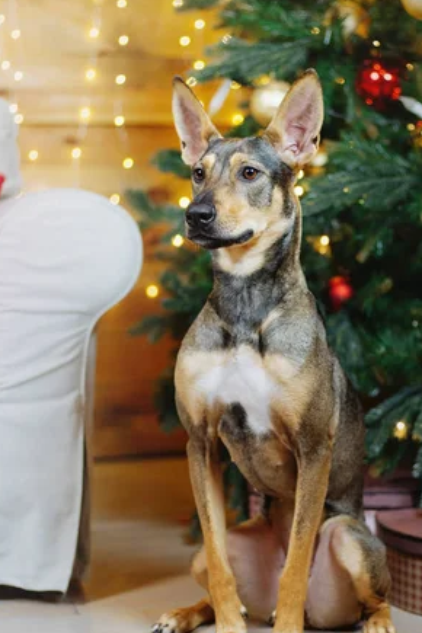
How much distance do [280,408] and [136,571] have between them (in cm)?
83

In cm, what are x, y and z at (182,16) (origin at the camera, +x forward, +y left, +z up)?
(370, 9, 97)

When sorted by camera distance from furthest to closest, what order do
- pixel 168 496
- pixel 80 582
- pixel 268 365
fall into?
pixel 168 496 → pixel 80 582 → pixel 268 365

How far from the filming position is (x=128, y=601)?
8.13ft

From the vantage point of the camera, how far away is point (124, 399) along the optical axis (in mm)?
3740

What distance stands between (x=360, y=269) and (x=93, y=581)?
973mm

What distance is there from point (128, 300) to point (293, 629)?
180 centimetres

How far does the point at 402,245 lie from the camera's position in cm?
275

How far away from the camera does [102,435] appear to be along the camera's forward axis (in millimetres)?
3717

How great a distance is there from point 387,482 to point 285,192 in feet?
3.11

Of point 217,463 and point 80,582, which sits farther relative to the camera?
point 80,582

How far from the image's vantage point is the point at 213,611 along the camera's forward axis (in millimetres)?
2307

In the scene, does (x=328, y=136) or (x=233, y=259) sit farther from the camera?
(x=328, y=136)

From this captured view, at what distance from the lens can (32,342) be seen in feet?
7.82

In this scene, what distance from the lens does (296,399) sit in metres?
2.06

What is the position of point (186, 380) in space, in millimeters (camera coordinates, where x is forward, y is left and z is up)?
(2119, 44, -118)

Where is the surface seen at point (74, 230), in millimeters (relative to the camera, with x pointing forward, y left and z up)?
(2391, 283, 178)

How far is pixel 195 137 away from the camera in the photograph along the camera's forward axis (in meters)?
2.25

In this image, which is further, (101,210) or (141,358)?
(141,358)

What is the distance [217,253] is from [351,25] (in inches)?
33.6

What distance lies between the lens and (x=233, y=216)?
201cm

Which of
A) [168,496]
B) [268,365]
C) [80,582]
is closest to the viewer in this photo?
[268,365]

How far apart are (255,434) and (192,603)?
1.76 feet
